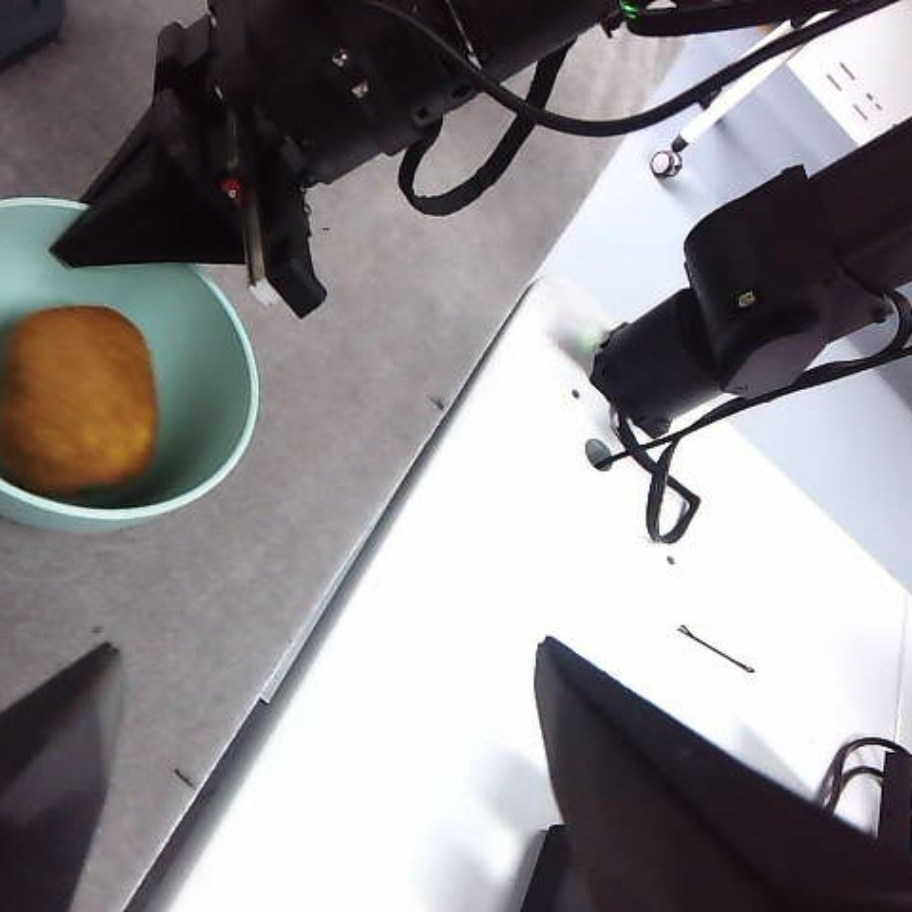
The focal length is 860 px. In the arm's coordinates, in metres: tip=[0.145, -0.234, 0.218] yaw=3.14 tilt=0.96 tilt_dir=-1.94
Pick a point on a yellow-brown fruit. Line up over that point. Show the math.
Yellow-brown fruit: at (75, 399)
Where the gripper would land: (61, 825)
Offset right in the image ≈ -0.024 m
Offset up in the image ≈ 0.123 m
Image right, in the arm's axes = (cos(yaw), sin(yaw)) = (cos(3.14), sin(3.14)) = (-1.000, 0.002)
Image up, in the arm's axes = (-sin(yaw), cos(yaw)) = (-0.002, -1.000)
Move = offset right * image right + offset up * image up = -0.024 * (-1.000, 0.002) + 0.123 * (-0.002, -1.000) = (0.024, -0.123) m
Goal = tip + move = (0.145, -0.234) + (0.024, -0.123) = (0.169, -0.357) m
Distance to move = sqrt(0.024^2 + (-0.123)^2) = 0.125 m
Already lined up (within 0.02 m)? 0.125 >= 0.02, so no
